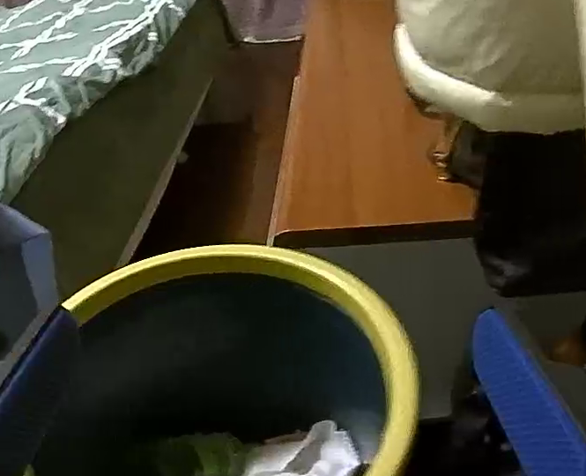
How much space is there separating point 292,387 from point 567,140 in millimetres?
268

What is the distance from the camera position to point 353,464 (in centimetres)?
38.7

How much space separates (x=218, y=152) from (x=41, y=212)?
46.51 inches

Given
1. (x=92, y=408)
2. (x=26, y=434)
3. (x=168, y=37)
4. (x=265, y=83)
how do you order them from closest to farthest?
(x=26, y=434) → (x=92, y=408) → (x=168, y=37) → (x=265, y=83)

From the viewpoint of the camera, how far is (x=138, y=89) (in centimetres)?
130.7

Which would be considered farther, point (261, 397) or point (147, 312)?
point (261, 397)

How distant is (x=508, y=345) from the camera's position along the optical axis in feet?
0.323

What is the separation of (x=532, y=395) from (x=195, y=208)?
68.02 inches

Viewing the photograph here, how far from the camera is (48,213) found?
924 millimetres

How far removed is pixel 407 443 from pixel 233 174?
172.4 centimetres

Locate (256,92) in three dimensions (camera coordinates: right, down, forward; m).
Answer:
(-0.164, -0.658, 2.406)

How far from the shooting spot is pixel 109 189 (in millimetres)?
1150

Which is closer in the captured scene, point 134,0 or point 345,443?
point 345,443

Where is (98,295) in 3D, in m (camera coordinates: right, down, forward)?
(-0.132, 0.042, 0.354)

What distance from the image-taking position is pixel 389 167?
0.671m

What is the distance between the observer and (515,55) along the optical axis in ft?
0.765

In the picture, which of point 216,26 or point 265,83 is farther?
point 265,83

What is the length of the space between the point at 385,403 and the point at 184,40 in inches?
61.59

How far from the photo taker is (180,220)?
5.640 ft

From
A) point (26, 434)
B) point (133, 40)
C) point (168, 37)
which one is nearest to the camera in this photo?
point (26, 434)

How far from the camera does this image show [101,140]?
112.3 centimetres

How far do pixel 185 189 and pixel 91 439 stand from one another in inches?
61.90

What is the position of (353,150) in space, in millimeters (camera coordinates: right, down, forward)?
(82, -117, 719)
